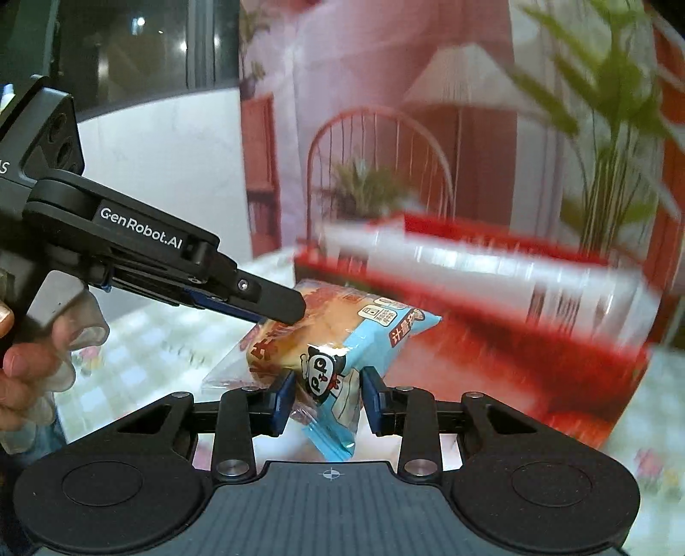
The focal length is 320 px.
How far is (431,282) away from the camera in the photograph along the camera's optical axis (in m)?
0.228

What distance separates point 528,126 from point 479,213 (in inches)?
7.67

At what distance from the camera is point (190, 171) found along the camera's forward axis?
3.443ft

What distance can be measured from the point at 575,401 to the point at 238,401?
21.6cm

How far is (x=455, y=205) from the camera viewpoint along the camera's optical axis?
0.560m

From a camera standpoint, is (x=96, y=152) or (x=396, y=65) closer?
(x=396, y=65)

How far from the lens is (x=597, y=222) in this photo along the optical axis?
1.304 feet

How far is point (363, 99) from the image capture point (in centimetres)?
60.0

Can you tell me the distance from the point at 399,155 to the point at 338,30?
14.38 inches

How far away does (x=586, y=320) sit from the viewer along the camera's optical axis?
0.532 feet

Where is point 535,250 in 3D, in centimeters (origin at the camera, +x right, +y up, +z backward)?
(26.1, 6.0, -33.9)

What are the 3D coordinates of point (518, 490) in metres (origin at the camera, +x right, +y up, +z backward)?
(0.036, -0.036, -0.044)

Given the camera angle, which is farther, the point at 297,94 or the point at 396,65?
the point at 297,94

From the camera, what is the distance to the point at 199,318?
1.512ft

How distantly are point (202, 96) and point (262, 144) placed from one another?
395 millimetres

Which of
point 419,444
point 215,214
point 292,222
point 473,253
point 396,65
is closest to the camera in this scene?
point 419,444

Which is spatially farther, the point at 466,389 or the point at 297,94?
the point at 297,94

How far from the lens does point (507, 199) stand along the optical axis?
0.492 metres

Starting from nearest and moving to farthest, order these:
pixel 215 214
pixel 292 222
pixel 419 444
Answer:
pixel 419 444
pixel 292 222
pixel 215 214

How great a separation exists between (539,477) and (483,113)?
586 millimetres

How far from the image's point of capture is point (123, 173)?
3.034 feet

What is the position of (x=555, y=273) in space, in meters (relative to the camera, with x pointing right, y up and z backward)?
(0.155, 0.017, -0.178)
